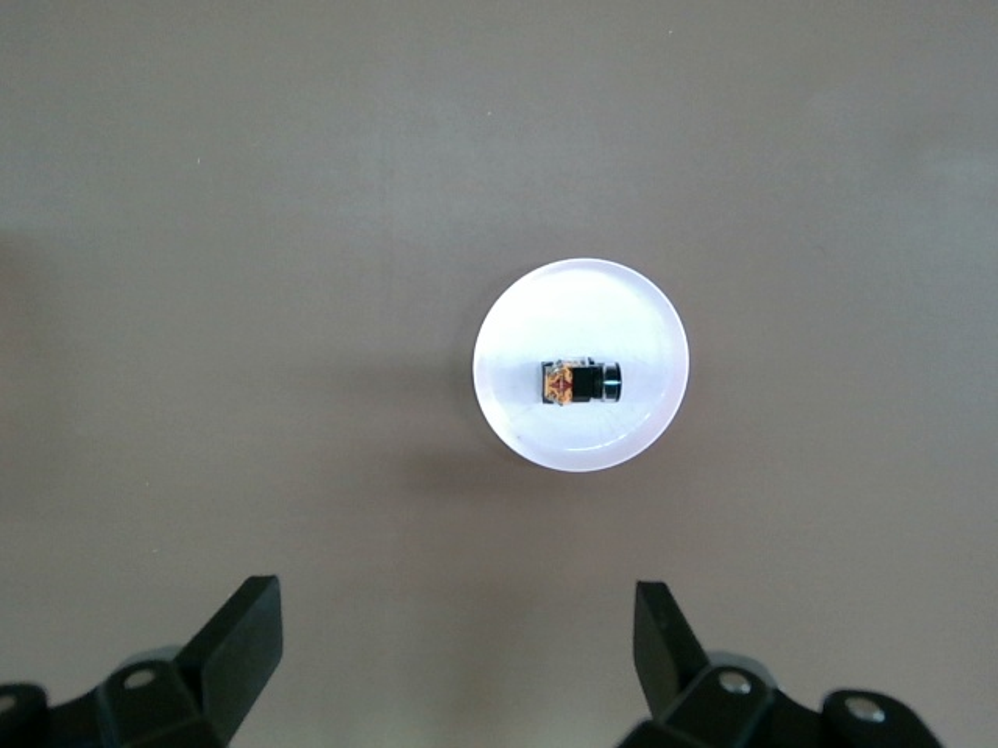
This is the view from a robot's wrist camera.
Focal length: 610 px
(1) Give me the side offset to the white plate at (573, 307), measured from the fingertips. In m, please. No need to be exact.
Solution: right by 0.07 metres
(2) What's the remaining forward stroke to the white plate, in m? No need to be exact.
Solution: about 0.37 metres
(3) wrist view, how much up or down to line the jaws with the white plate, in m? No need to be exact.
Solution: up by 0.08 metres
